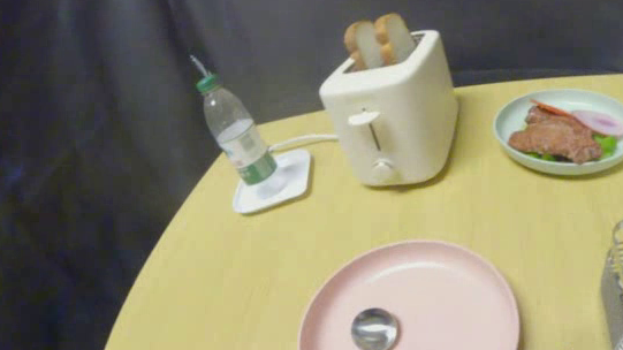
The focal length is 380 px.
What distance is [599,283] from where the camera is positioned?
0.26 metres

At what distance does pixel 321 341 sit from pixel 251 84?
797 millimetres

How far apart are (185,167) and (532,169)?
88.7cm

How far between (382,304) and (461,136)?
33.9 centimetres

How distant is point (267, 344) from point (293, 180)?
32.3 centimetres

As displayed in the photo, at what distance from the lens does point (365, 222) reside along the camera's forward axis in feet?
1.58

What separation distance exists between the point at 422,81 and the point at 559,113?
0.22m

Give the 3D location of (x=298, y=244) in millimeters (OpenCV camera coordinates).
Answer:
(-20, 105, 505)

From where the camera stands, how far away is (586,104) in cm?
46.9

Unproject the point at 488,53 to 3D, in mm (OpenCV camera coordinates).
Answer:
(341, -303, 691)

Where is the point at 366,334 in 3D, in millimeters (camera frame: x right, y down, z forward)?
(42, 170, 325)

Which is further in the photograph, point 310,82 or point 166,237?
point 310,82

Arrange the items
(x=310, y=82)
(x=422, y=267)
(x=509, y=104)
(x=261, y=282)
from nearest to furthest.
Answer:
(x=422, y=267) < (x=261, y=282) < (x=509, y=104) < (x=310, y=82)

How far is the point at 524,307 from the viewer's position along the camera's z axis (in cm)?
28.1

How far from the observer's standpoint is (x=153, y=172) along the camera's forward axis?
979mm

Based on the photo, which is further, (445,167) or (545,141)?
(445,167)

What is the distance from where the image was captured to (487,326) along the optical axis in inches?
10.95

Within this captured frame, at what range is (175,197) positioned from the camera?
103.6 centimetres

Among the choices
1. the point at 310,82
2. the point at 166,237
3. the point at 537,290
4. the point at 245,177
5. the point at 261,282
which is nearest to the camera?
the point at 537,290

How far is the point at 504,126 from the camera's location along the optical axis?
501 millimetres

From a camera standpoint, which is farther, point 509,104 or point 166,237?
point 166,237

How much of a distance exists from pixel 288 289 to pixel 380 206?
0.568ft

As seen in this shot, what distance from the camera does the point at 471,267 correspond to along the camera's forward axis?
328 mm
